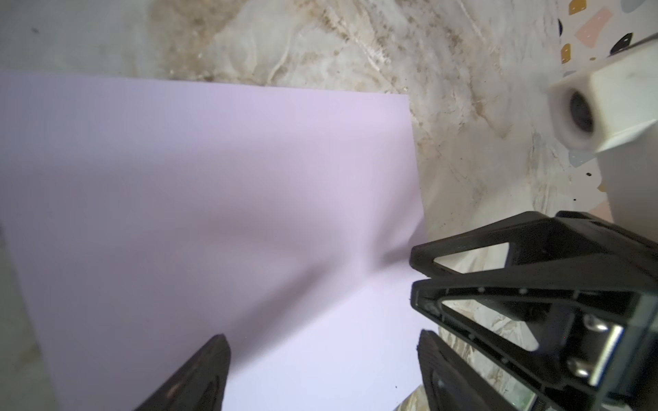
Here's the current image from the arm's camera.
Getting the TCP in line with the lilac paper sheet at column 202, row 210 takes 5.0 centimeters left and 4.6 centimeters up.
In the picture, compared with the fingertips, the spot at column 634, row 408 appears lower.
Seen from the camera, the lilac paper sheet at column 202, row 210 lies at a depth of 9.7 centimeters.
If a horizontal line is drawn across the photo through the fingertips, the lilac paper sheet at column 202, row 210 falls above it.
